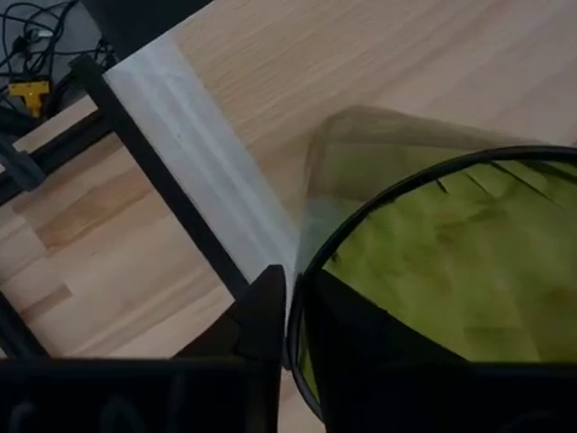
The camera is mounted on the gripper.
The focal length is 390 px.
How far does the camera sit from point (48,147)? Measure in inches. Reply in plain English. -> The camera is 13.1 in from point (48,147).
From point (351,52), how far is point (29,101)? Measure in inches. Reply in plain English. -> Approximately 39.4 in.
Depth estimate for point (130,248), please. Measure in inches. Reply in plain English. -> That's 14.6 in.
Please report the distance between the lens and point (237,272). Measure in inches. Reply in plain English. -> Its depth is about 8.2 in.
